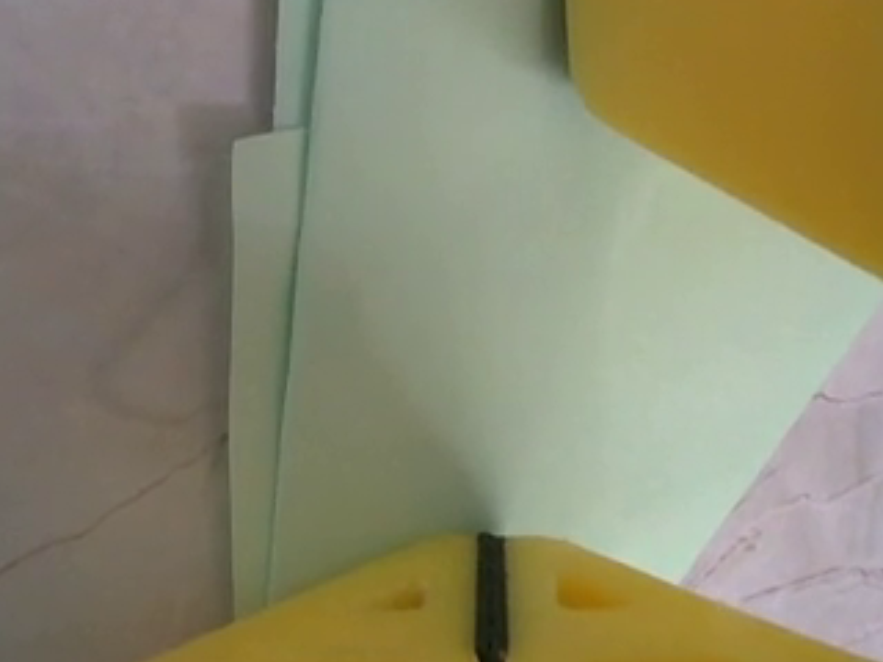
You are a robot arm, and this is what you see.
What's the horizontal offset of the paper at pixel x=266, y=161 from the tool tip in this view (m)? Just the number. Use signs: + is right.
-0.015
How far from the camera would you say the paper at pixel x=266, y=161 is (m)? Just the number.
0.074
